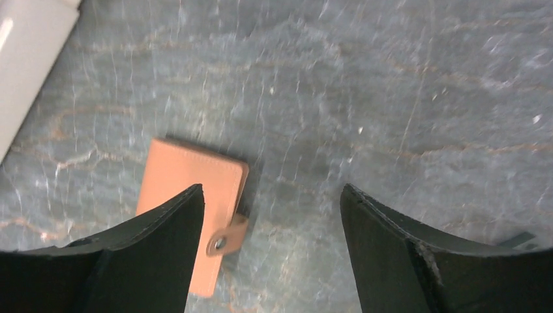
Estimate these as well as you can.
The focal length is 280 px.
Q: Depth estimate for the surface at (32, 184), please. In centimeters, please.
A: 23.9 centimeters from the camera.
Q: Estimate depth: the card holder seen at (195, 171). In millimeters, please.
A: 204 millimeters or so.
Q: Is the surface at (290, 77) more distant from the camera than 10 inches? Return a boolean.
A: false
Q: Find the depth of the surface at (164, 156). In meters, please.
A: It's 0.207 meters away.
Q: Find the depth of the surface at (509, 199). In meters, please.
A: Around 0.208 meters.
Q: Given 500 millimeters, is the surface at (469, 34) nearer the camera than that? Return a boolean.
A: true
